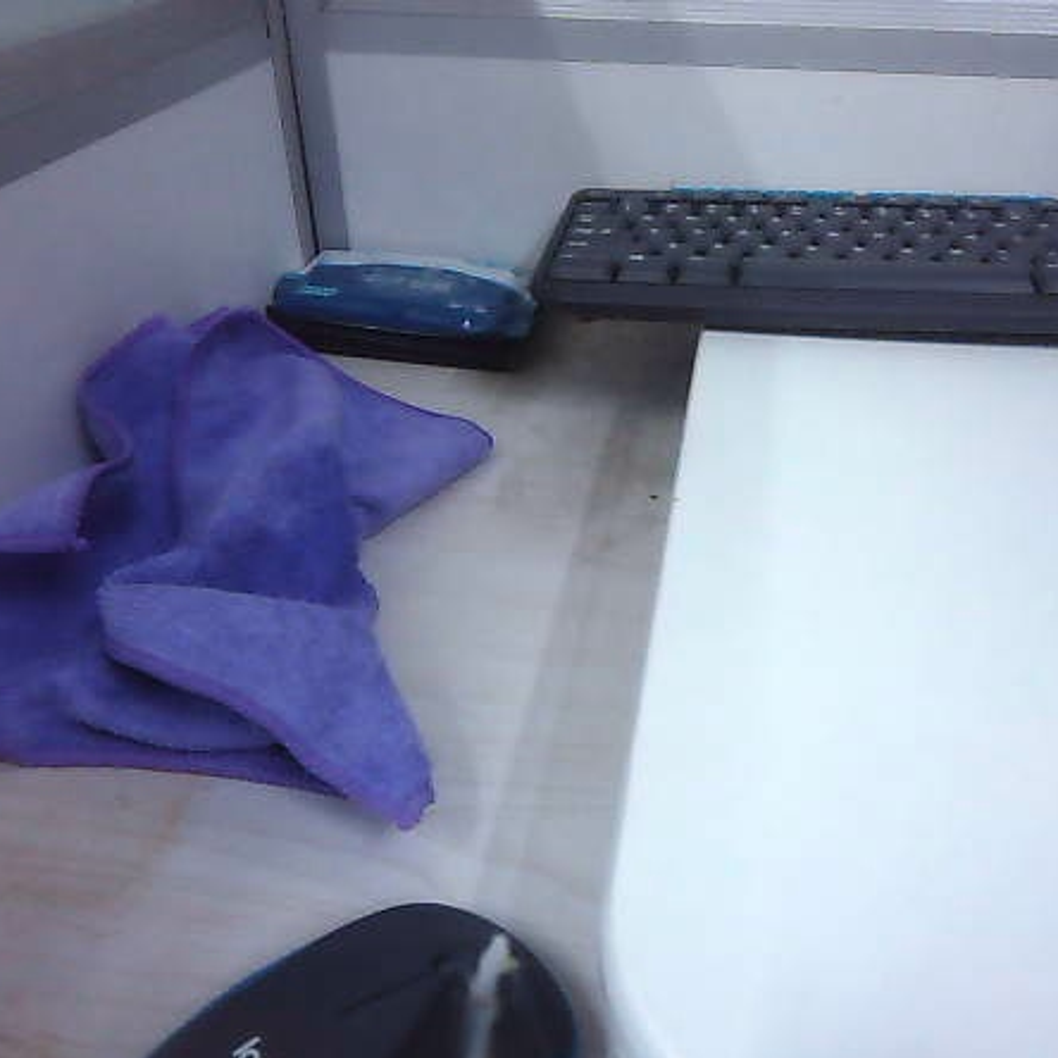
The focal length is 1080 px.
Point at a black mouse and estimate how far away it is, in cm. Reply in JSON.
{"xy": [325, 1037], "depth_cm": 20.5}
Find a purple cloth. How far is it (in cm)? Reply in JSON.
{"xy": [203, 570], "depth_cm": 32.5}
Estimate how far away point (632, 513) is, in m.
0.422
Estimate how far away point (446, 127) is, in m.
0.530
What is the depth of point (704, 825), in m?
0.221
